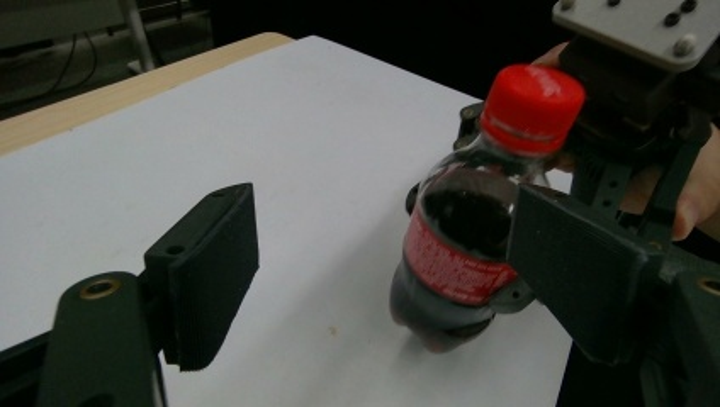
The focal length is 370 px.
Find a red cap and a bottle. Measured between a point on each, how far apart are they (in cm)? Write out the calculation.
Red cap: pixel (535, 97), depth ≈ 12.2 cm
Bottle: pixel (454, 268), depth ≈ 15.8 cm
Gap in the image plane ≈ 6.6 cm
Depth gap = 15.8 - 12.2 = 3.6 cm
Straight-line distance = √(gap in the image plane² + depth gap²) = √(6.6² + 3.6²) = 7.5 cm
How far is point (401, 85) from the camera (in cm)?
52.6
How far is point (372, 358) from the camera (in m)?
0.248
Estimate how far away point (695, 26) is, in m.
0.121
